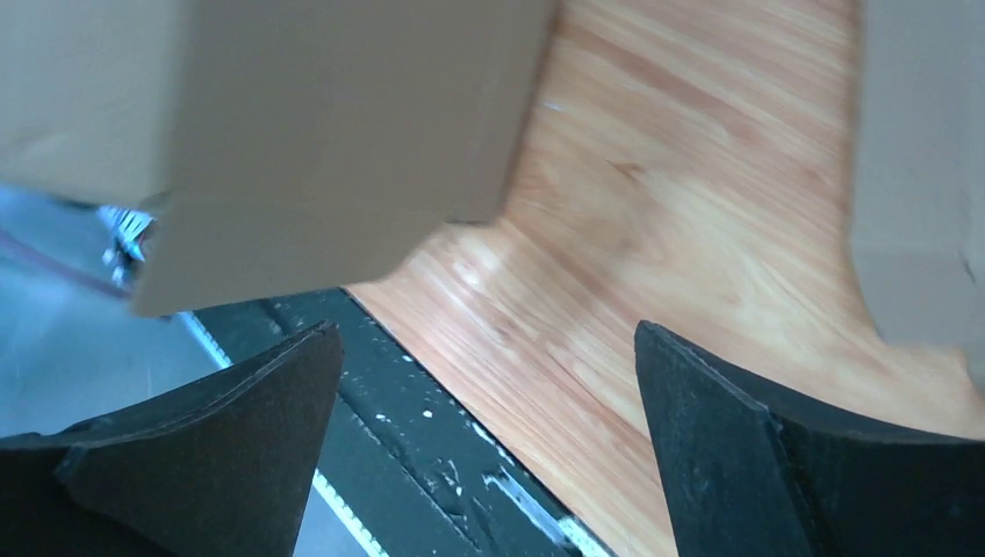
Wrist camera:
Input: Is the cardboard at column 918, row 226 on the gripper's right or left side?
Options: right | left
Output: right
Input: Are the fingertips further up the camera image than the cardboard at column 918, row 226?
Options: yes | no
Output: no
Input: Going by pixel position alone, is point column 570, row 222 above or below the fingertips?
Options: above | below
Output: above
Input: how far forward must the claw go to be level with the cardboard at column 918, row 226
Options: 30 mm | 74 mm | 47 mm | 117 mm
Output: 117 mm
